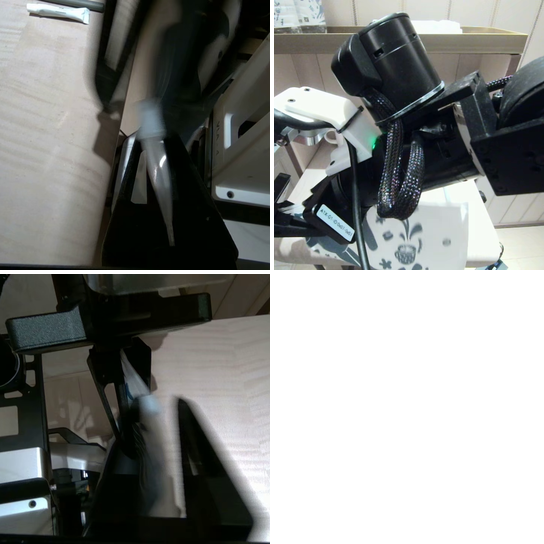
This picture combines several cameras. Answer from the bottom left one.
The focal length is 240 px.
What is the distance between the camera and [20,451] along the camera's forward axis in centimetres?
41.0

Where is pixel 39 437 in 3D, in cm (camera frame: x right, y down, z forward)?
(-16.7, 4.9, 42.6)

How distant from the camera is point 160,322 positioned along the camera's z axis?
0.14 metres

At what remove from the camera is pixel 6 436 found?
16.65 inches

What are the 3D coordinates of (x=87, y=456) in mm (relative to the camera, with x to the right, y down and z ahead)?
(-157, 153, 793)

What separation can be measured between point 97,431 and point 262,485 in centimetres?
84.9

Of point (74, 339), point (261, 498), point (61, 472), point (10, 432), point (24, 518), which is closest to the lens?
point (74, 339)

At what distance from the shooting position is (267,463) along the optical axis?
0.28 metres

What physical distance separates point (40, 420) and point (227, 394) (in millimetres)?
316

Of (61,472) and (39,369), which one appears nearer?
(39,369)

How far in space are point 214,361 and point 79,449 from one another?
60.1 centimetres

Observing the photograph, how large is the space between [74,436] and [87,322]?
2.402 ft

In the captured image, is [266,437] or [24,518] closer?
[266,437]

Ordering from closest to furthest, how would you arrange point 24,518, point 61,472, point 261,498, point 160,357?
1. point 261,498
2. point 160,357
3. point 24,518
4. point 61,472

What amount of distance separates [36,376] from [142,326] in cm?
37.0

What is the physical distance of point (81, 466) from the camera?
2.575ft

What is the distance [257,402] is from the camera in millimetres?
305

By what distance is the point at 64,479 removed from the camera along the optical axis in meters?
0.81

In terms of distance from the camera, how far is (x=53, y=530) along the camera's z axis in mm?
402

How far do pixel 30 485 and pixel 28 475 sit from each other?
0.71 inches

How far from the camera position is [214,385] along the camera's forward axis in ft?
1.01

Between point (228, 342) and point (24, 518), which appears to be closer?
point (228, 342)

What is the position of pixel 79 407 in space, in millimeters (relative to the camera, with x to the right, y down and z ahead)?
(-252, -8, 1103)
